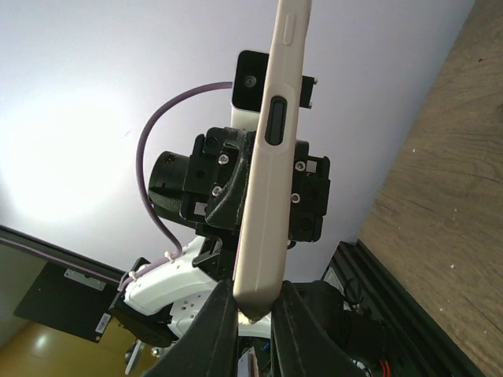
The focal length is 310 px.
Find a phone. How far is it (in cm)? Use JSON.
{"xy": [261, 257], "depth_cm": 8.2}
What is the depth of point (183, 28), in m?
0.64
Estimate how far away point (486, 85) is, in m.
0.45
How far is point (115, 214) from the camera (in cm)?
74.2
